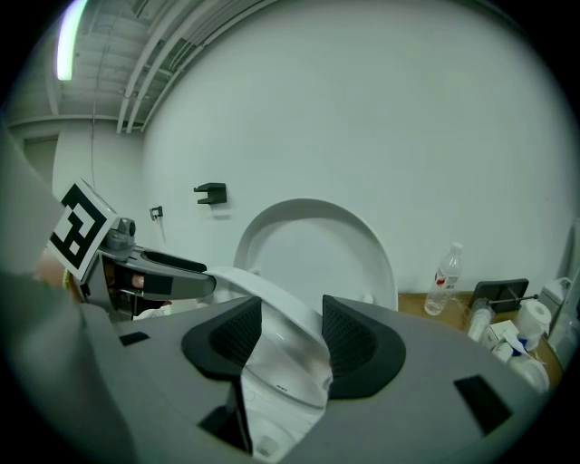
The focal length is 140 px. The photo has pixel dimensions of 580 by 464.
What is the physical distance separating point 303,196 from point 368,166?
239 mm

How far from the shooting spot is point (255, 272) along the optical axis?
0.318 metres

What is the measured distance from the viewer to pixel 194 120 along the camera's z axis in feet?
2.216

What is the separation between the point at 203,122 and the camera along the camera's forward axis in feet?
2.096

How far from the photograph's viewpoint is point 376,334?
4.9 cm

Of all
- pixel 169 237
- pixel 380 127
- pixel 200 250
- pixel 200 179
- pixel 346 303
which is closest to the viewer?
pixel 346 303

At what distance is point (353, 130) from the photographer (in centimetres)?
35.9

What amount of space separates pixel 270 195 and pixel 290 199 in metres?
0.317

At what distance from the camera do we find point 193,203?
2.621 feet

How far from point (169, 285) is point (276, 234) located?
21.8cm

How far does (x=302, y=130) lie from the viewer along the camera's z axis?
430 millimetres

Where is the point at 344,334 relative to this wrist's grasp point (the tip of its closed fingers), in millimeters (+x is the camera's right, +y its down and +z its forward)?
(43, 14, -34)

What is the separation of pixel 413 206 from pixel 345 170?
242 mm

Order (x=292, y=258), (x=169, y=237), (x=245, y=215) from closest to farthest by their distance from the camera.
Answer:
(x=292, y=258)
(x=245, y=215)
(x=169, y=237)

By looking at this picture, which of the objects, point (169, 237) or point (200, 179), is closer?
point (200, 179)

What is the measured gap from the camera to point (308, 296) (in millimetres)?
258

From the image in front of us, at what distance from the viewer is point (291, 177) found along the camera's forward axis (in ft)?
1.593

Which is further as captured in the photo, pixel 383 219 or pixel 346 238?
pixel 383 219

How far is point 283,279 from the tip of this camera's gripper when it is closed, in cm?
18.9

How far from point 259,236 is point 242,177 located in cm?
40.0

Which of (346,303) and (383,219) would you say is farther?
(383,219)

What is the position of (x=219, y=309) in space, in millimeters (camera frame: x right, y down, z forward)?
(-45, 51, 76)

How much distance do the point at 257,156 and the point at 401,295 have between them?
765 mm

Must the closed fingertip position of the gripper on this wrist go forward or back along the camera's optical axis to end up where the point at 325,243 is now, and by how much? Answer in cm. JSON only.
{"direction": "forward", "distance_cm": 13.5}

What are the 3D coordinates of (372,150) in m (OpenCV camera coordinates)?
(0.258, -0.250, 0.352)

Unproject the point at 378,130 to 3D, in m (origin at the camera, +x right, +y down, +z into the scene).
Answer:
(0.281, -0.315, 0.327)

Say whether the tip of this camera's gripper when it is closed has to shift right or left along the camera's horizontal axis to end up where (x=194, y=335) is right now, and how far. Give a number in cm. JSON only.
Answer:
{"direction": "left", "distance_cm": 3.9}
